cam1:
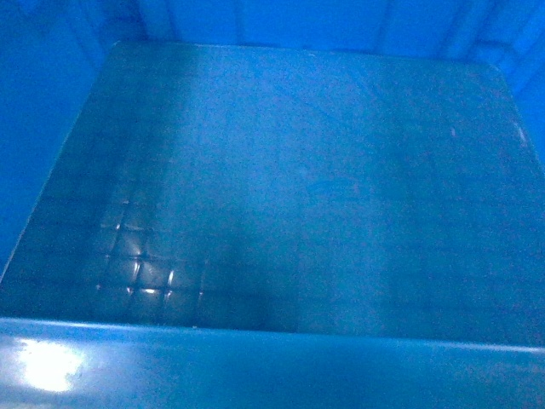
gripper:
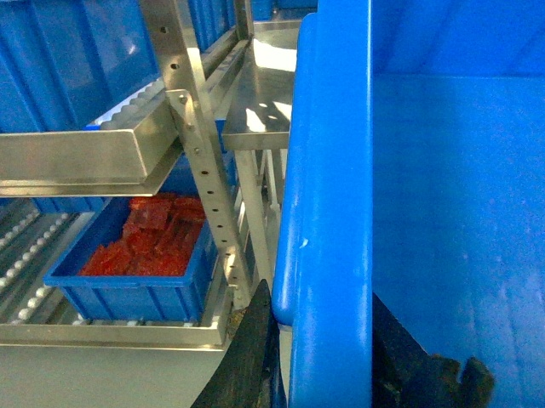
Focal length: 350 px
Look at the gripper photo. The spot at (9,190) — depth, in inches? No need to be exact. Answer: 20
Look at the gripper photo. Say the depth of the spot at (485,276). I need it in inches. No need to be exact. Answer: 9
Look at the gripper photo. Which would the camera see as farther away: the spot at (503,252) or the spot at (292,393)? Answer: spot at (503,252)
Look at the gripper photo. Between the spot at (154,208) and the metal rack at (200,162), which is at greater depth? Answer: spot at (154,208)
